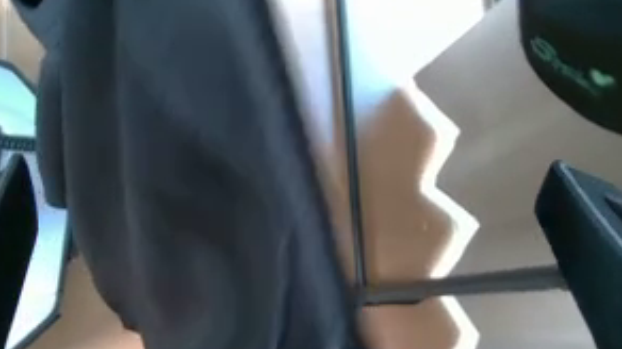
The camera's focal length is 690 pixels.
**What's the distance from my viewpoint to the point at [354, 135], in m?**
1.307 meters

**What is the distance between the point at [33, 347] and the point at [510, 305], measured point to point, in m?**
0.796 meters

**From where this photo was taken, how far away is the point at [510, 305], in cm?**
112.0 centimeters

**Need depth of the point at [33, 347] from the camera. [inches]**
44.2 inches

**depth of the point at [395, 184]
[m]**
1.308 meters

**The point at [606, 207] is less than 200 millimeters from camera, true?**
yes

